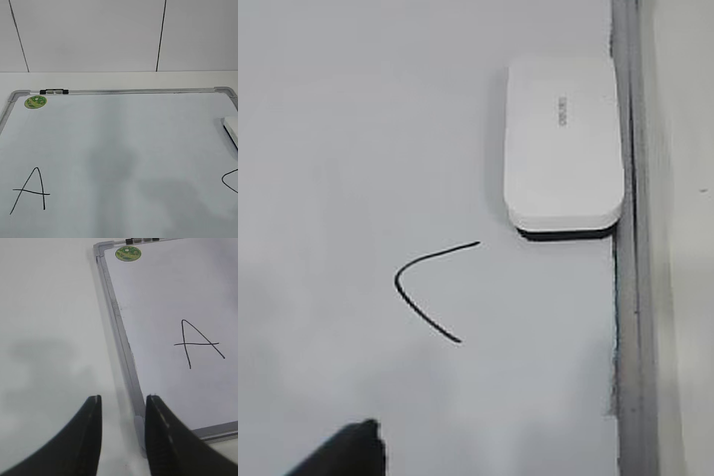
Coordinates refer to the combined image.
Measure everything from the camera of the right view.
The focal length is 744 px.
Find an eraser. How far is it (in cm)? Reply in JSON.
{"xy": [564, 142], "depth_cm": 39.1}
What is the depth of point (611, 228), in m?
0.39
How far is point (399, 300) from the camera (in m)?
0.37
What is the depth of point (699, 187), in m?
0.42
